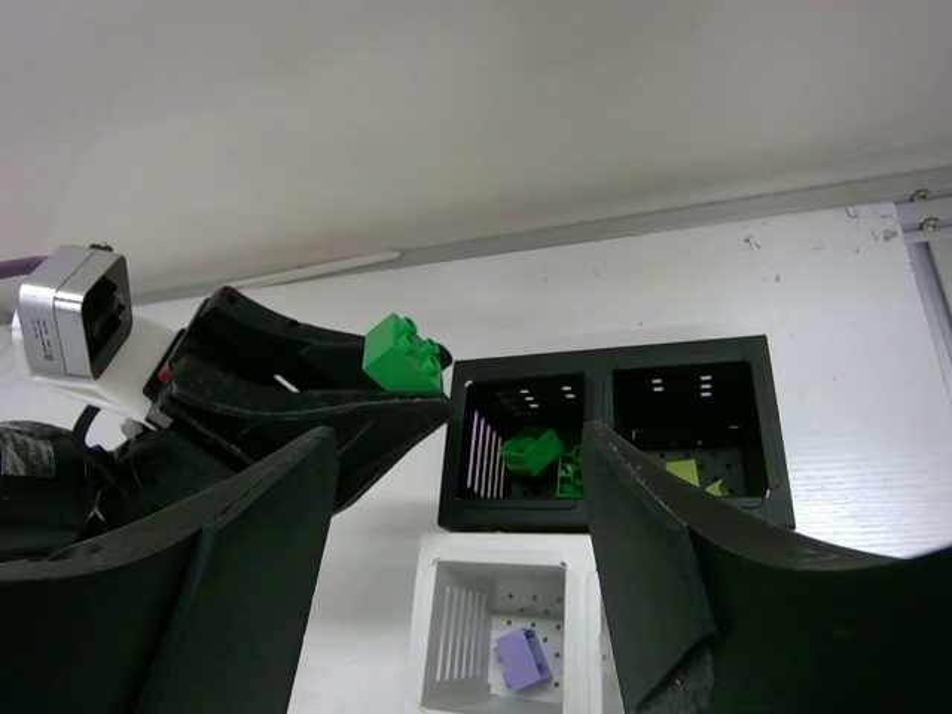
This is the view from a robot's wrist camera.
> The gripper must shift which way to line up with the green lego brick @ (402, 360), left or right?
left
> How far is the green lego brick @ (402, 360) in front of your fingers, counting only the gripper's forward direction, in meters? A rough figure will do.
approx. 0.09 meters
